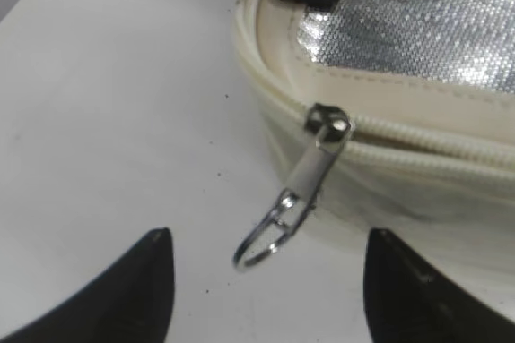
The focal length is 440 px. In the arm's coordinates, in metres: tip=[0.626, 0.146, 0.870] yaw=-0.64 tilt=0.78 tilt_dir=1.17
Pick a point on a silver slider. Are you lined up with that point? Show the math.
Silver slider: pixel (328, 126)
Where the gripper would land if lowered vertically: (312, 292)
Offset right in the image ≈ 0.021 m
Offset up in the image ≈ 0.029 m
Image right, in the arm's axes = (cos(yaw), sin(yaw)) = (cos(-0.64), sin(-0.64)) = (0.802, -0.597)
Image up, in the arm's axes = (-sin(yaw), cos(yaw)) = (0.597, 0.802)
Move = offset right × image right + offset up × image up = 0.021 × (0.802, -0.597) + 0.029 × (0.597, 0.802) = (0.034, 0.011) m
Goal = tip + move = (0.626, 0.146) + (0.034, 0.011) = (0.660, 0.157) m
Length of the move = √(0.034² + 0.011²) = 0.036 m
Lined up (within 0.02 m)? 0.036 ≥ 0.02, so no
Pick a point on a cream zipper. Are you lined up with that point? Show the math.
Cream zipper: pixel (435, 148)
Where the gripper would land if lowered vertically: (312, 292)
Offset right in the image ≈ 0.043 m
Offset up in the image ≈ 0.024 m
Image right, in the arm's axes = (cos(yaw), sin(yaw)) = (cos(-0.64), sin(-0.64)) = (0.802, -0.597)
Image up, in the arm's axes = (-sin(yaw), cos(yaw)) = (0.597, 0.802)
Move = offset right × image right + offset up × image up = 0.043 × (0.802, -0.597) + 0.024 × (0.597, 0.802) = (0.049, -0.006) m
Goal = tip + move = (0.626, 0.146) + (0.049, -0.006) = (0.675, 0.140) m
Length of the move = √(0.049² + (-0.006)²) = 0.049 m
Lined up (within 0.02 m)? 0.049 ≥ 0.02, so no
